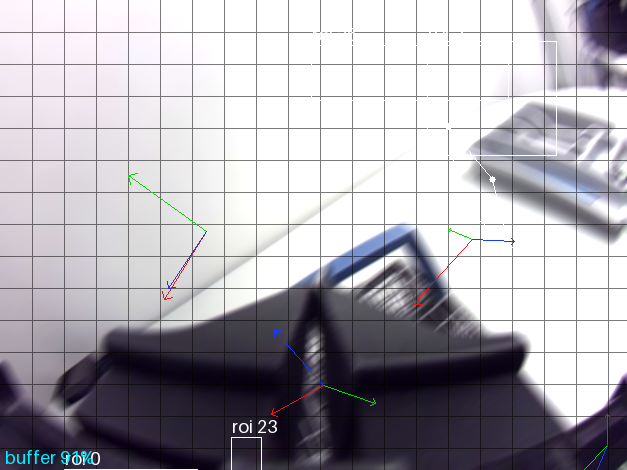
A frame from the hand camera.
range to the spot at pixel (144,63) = 48.7 cm
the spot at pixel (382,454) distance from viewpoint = 3.0 cm
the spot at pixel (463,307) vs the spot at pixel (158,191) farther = the spot at pixel (158,191)
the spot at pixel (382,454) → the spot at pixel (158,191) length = 70.6 cm
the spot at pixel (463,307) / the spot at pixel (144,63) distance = 70.9 cm
